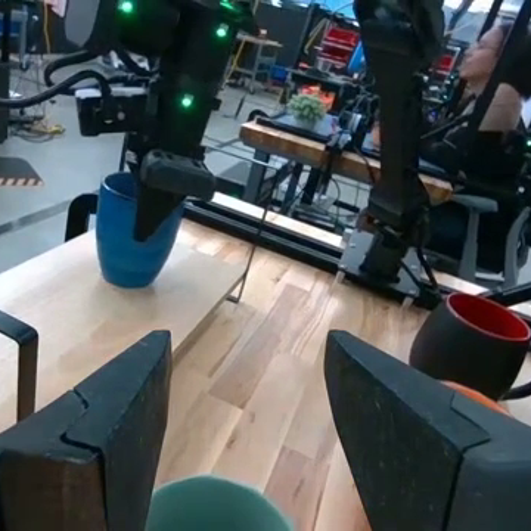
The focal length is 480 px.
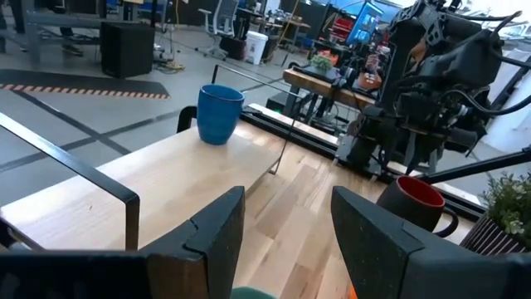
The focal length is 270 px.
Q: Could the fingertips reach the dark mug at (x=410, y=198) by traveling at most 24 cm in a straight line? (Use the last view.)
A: no
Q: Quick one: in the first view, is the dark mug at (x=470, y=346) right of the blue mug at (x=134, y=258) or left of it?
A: right
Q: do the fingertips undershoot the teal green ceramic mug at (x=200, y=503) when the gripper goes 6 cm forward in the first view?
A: yes
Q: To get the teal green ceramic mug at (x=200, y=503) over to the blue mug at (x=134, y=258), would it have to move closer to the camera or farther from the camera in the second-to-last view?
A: farther
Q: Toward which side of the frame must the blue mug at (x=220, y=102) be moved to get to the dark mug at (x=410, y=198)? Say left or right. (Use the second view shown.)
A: right
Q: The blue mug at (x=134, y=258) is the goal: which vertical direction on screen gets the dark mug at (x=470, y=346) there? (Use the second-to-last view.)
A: up
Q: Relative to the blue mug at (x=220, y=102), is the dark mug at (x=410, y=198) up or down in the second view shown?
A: down
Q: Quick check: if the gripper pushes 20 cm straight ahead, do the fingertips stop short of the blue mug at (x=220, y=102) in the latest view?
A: yes
